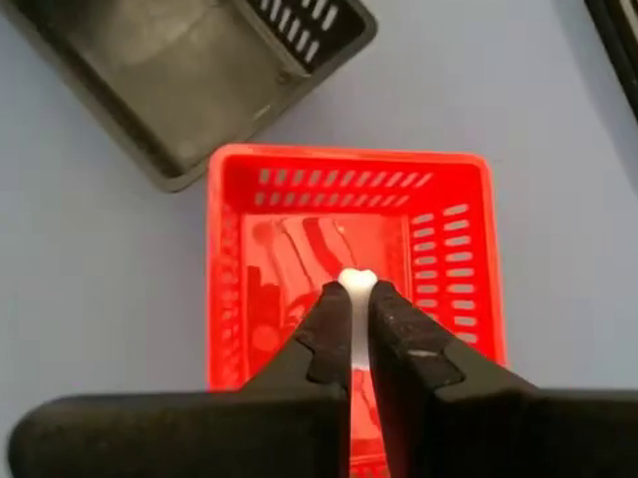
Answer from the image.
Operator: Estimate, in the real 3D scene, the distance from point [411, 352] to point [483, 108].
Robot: around 22 cm
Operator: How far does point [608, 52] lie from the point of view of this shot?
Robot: around 28 cm
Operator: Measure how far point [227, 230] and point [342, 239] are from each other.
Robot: around 7 cm
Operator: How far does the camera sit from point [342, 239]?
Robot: around 22 cm
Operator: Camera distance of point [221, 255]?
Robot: around 15 cm
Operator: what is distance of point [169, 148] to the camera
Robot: around 21 cm
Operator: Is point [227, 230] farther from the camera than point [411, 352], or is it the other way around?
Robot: point [227, 230]
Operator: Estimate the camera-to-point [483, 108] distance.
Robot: around 25 cm
